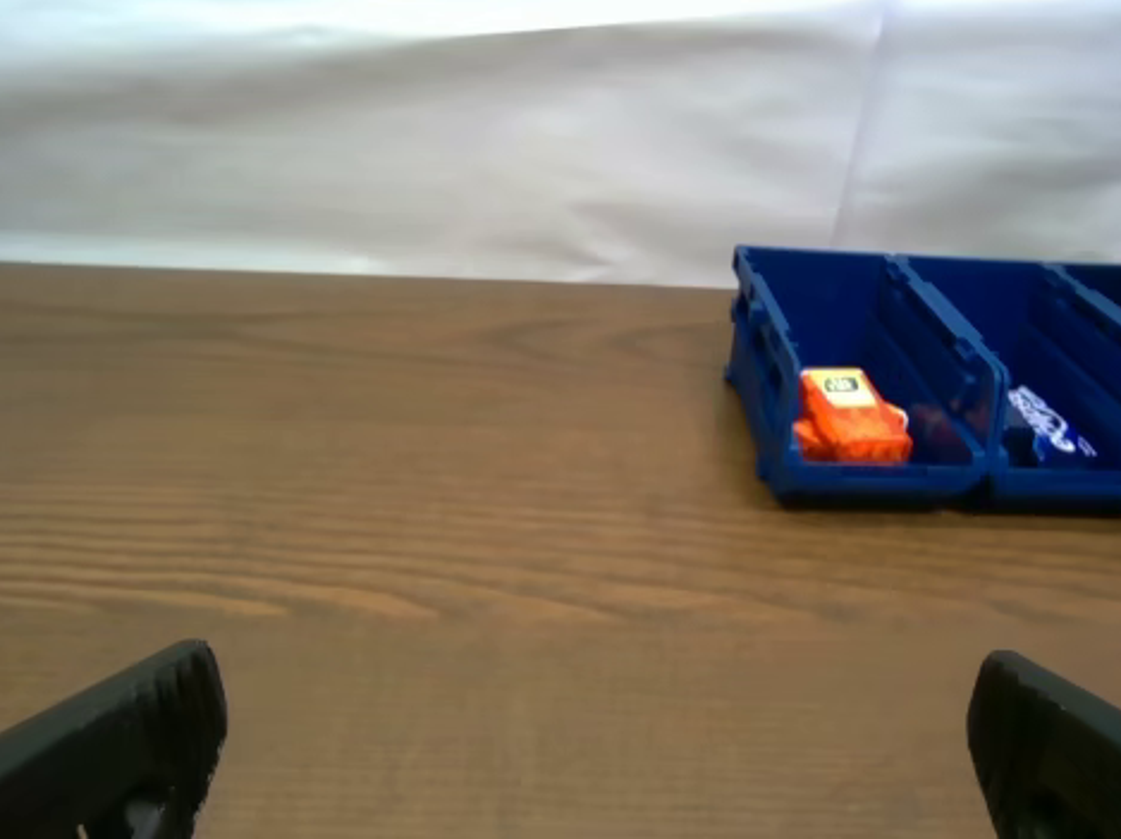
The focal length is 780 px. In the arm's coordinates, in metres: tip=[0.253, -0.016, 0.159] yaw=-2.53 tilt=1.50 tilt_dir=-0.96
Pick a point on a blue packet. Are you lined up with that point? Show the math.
Blue packet: pixel (1045, 445)
Where the gripper would land, going straight down: below the picture
Error right in the picture ≈ 0.230 m
Error up in the picture ≈ 0.282 m
Picture right, in the arm's axes = (cos(yaw), sin(yaw)) = (cos(-2.53), sin(-2.53)) = (-0.819, -0.574)
Picture up, in the arm's axes = (-sin(yaw), cos(yaw)) = (0.574, -0.819)
Move = error right × picture right + error up × picture up = 0.230 × (-0.819, -0.574) + 0.282 × (0.574, -0.819) = (-0.027, -0.363) m
New position = tip + move = (0.253, -0.016) + (-0.027, -0.363) = (0.226, -0.379) m
Distance to move = √((-0.027)² + (-0.363)²) = 0.364 m
Lined up (within 0.02 m)? 0.364 ≥ 0.02, so no
